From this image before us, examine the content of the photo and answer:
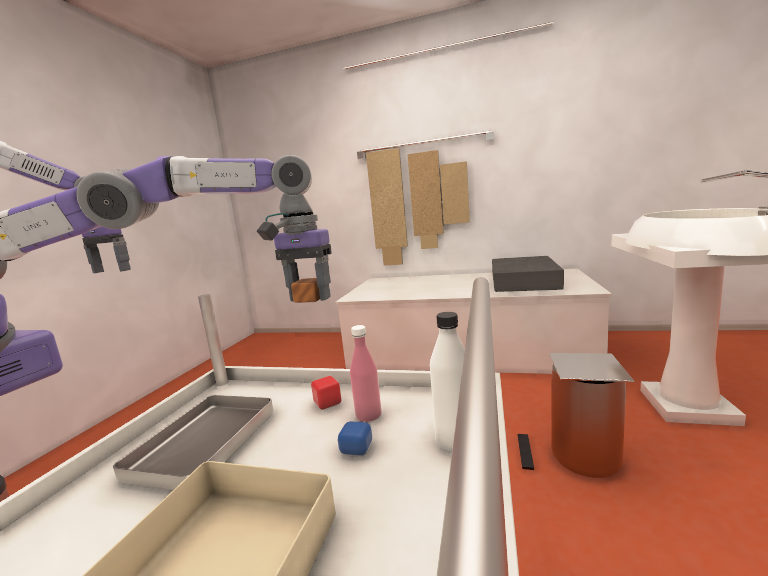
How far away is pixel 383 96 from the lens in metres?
3.094

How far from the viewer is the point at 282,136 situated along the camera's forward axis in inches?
134.12

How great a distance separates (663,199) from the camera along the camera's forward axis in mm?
2746

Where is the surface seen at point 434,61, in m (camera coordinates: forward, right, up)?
(2.932, 0.409, 1.834)

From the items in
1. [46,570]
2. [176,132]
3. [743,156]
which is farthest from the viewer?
[176,132]

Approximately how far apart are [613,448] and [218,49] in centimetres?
392.6

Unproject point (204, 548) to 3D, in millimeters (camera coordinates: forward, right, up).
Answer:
(444, -220, -319)

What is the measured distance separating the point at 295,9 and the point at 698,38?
2.817 metres

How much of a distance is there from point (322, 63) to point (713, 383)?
3532mm

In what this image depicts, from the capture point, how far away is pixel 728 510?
51.40 inches

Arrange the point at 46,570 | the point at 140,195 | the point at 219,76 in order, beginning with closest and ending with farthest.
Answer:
1. the point at 46,570
2. the point at 140,195
3. the point at 219,76

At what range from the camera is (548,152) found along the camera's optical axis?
9.420ft

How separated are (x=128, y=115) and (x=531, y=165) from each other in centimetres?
309.0

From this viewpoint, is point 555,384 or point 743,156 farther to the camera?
point 743,156

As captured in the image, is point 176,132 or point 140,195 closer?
point 140,195

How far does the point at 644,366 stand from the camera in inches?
94.22

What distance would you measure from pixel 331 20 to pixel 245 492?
10.871 ft

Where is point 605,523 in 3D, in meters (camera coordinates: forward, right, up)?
(1.303, 0.797, -0.848)

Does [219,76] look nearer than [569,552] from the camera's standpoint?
No

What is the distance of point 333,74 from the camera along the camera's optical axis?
315.9 centimetres

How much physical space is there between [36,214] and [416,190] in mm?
2789

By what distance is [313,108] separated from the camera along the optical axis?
327.1cm

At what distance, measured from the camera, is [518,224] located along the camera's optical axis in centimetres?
305.0
